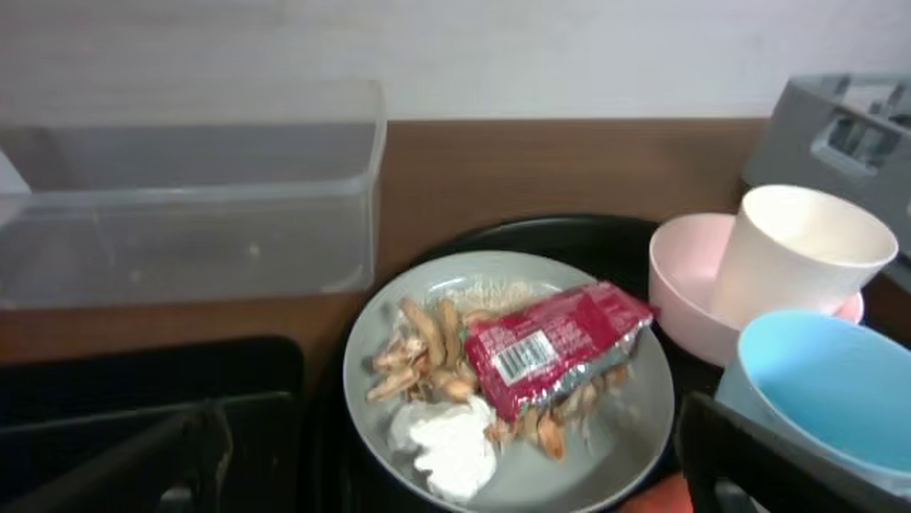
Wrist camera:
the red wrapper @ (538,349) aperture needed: 5.1 cm
